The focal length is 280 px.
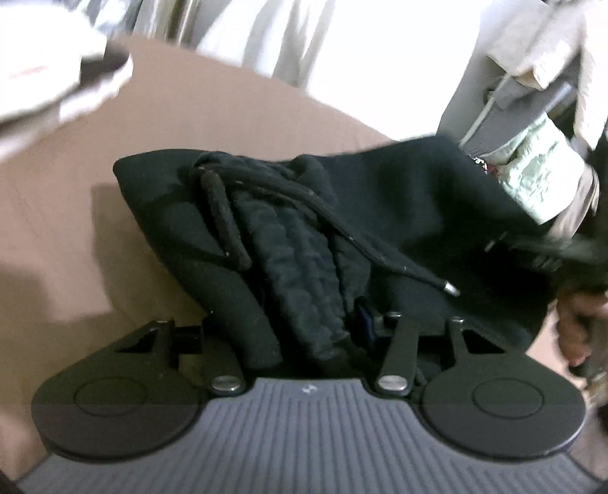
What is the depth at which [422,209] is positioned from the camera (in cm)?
19.2

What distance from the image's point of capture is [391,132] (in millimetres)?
638

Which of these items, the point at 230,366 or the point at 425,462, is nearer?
the point at 425,462

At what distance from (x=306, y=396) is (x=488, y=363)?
51 mm

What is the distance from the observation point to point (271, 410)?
5.6 cm

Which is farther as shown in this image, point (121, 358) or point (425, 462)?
point (121, 358)

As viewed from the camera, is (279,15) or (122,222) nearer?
(122,222)

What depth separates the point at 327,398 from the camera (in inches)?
2.37

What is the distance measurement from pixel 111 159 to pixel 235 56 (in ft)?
2.270

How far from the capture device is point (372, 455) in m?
0.044

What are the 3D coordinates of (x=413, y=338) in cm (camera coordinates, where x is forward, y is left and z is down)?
(8.5, -3.5, 2.7)

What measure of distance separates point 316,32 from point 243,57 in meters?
0.230

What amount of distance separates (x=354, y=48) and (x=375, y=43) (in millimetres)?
55

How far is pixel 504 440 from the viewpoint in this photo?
0.039m

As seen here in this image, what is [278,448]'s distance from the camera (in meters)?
0.046

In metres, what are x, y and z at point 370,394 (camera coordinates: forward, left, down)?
(0.061, -0.015, 0.034)

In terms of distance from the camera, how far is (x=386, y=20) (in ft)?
1.638
